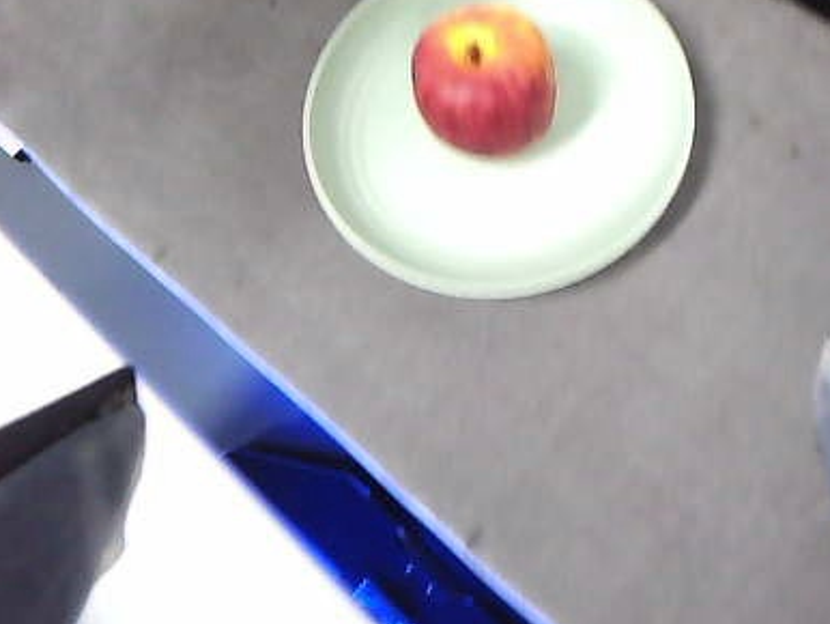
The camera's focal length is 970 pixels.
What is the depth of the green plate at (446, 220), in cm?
49.4
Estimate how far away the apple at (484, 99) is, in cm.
46.5
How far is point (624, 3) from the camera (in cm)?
51.2
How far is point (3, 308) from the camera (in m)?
0.496
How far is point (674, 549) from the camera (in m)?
0.430
